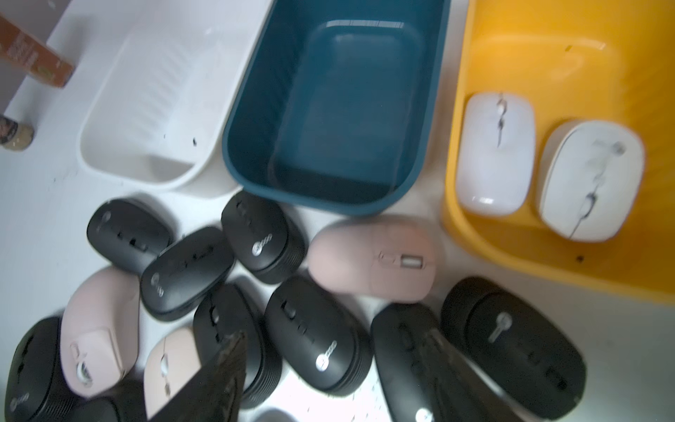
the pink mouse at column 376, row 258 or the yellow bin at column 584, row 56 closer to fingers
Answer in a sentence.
Of the pink mouse at column 376, row 258 and the yellow bin at column 584, row 56, the manipulator's fingertips sit nearer to the pink mouse.
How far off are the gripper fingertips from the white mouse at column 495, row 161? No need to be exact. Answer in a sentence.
Measured at the fingertips, my distance to the white mouse at column 495, row 161 is 187 millimeters.
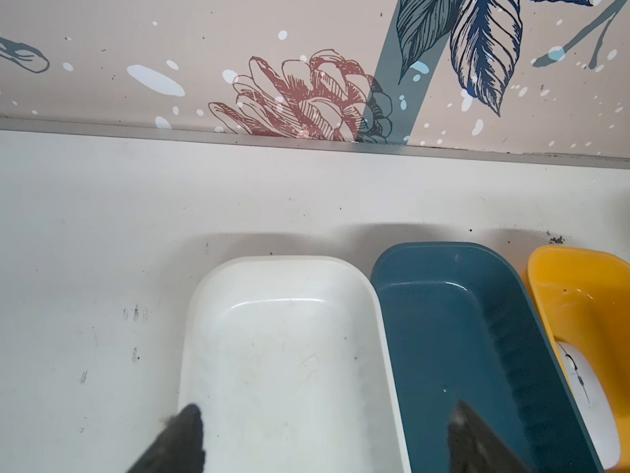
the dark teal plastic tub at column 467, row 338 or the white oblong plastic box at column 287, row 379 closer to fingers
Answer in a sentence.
Of the dark teal plastic tub at column 467, row 338 and the white oblong plastic box at column 287, row 379, the manipulator's fingertips sit nearer to the white oblong plastic box.
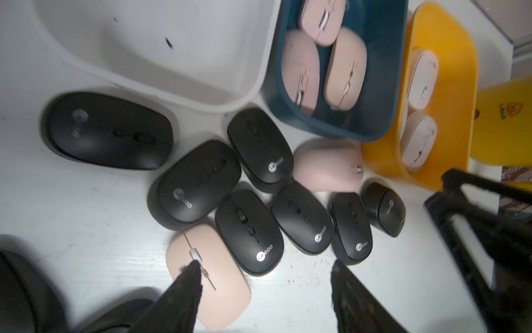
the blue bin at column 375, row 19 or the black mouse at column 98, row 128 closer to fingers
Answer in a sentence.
Of the blue bin at column 375, row 19 and the black mouse at column 98, row 128, the manipulator's fingertips sit nearer to the black mouse.
